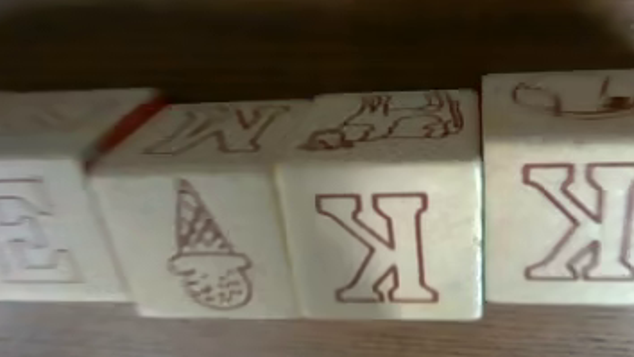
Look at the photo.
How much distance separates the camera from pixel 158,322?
It's 15.0cm away.

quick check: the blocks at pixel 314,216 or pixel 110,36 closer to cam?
Should be the blocks at pixel 314,216.

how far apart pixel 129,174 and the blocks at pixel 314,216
They're about 2.9cm apart.

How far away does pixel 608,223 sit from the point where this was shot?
Maybe 7.8cm.

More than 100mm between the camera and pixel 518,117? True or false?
false

